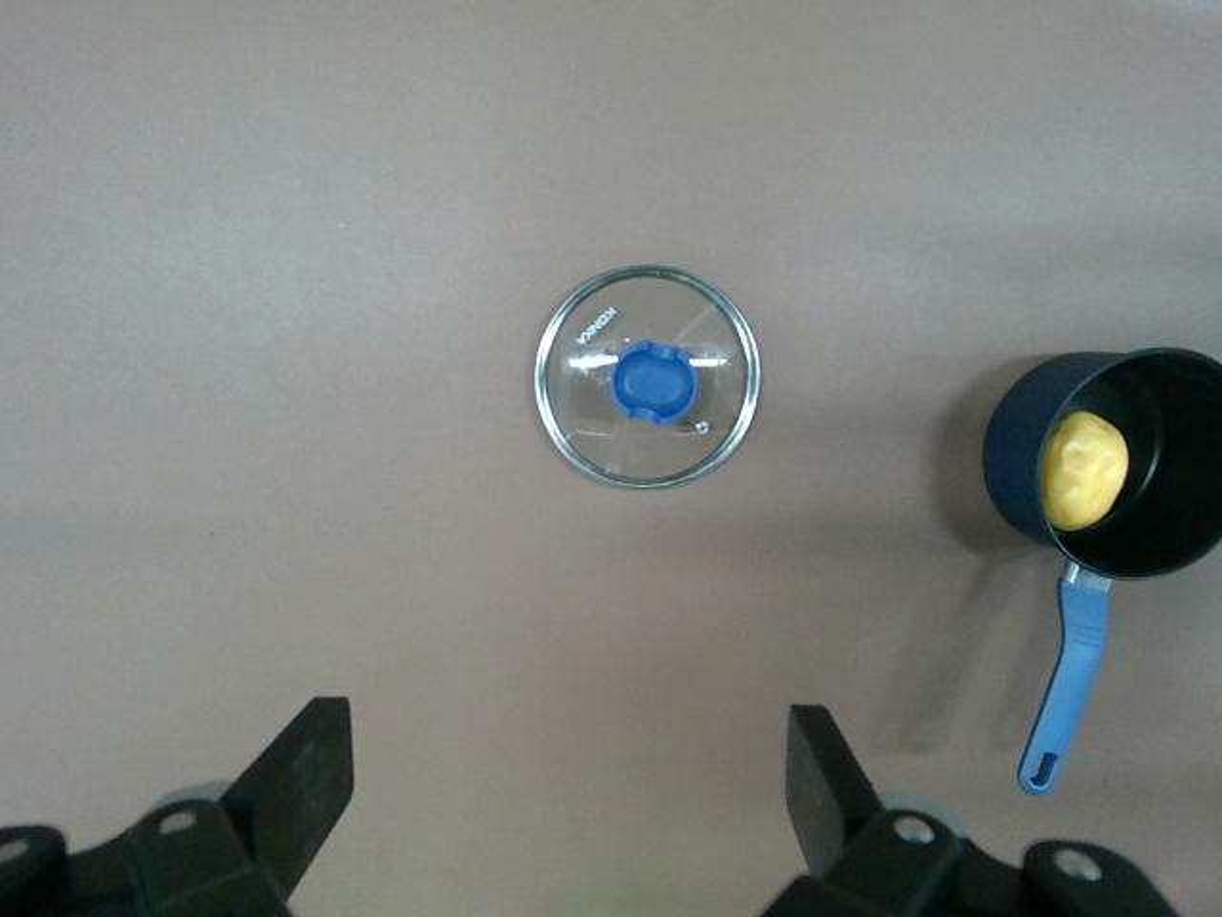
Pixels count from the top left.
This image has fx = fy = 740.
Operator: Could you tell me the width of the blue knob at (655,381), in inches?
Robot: 2.4
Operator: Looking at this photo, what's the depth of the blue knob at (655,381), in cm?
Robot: 52.4
